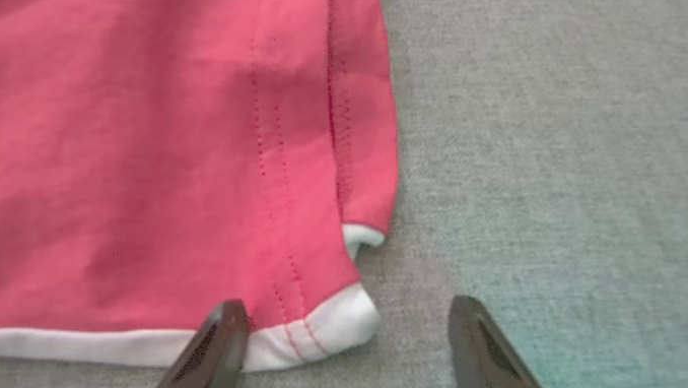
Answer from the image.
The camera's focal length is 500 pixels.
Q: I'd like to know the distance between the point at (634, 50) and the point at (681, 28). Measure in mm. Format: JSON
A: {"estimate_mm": 24}
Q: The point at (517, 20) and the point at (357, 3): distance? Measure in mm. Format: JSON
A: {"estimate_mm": 61}
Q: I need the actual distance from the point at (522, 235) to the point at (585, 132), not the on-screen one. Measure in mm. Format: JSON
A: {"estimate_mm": 45}
